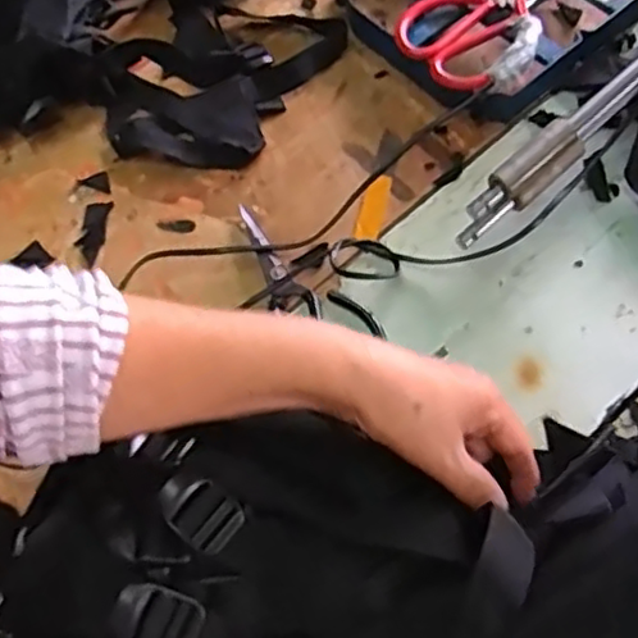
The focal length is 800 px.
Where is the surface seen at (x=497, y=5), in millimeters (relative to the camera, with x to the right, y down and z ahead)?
(155, -271, 684)

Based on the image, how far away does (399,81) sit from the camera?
707 millimetres

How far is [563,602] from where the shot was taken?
1.186ft

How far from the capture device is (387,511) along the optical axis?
1.374 feet

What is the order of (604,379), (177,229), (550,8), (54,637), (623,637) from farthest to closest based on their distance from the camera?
(550,8), (177,229), (604,379), (54,637), (623,637)

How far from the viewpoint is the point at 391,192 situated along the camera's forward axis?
662 mm

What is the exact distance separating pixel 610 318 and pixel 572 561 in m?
0.261

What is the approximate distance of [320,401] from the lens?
38.9 cm

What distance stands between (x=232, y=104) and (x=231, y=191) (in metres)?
0.091

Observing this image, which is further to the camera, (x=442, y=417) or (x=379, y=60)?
(x=379, y=60)

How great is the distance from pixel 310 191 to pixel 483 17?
21.3cm

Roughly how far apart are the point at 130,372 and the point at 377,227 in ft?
1.083

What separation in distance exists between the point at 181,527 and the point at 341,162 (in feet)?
1.240

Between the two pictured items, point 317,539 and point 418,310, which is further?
point 418,310

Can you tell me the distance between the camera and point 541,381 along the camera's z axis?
0.567 meters

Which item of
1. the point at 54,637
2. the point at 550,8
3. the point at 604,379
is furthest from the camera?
the point at 550,8

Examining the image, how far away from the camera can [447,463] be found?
1.342ft

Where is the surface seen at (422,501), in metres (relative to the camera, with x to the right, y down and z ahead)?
(0.056, 0.098, 0.426)

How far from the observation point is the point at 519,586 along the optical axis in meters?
0.372

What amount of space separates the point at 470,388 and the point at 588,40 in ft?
1.313

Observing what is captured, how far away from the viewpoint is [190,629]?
373mm

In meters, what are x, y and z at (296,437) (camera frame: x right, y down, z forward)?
(-0.012, 0.065, 0.440)

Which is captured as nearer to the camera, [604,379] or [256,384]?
[256,384]
